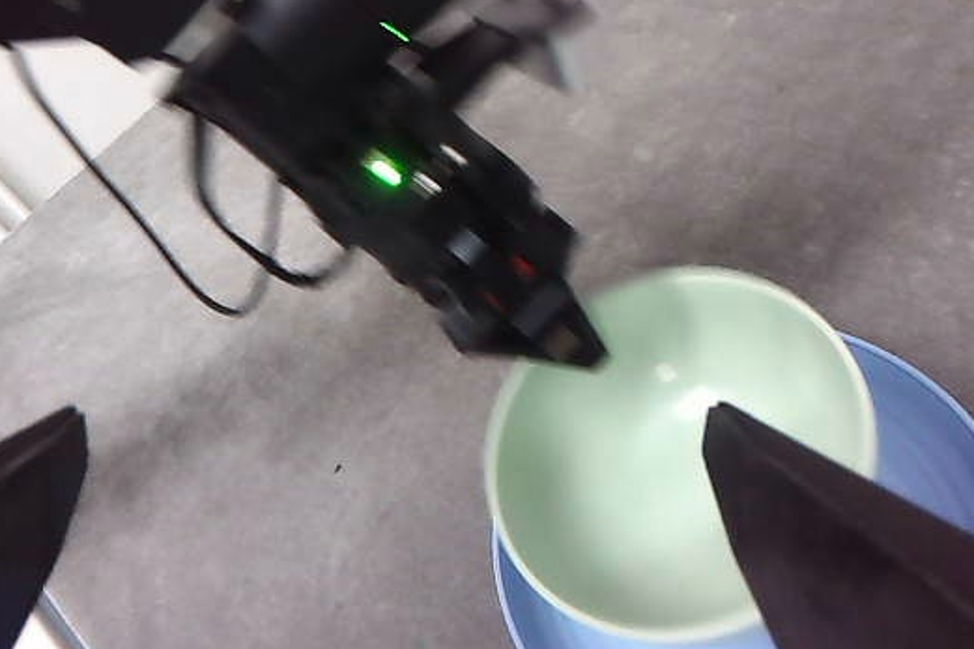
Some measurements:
The blue plate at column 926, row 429 sits 31.4 centimetres from the gripper's fingertips.
The off-center distance of the green bowl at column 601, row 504 from the gripper centerline is 7.8 centimetres right.
Projected onto the approach axis, the distance from the fingertips to the green bowl comes to 15.7 centimetres.
To be aimed dead at the green bowl, I should move in my camera view down.
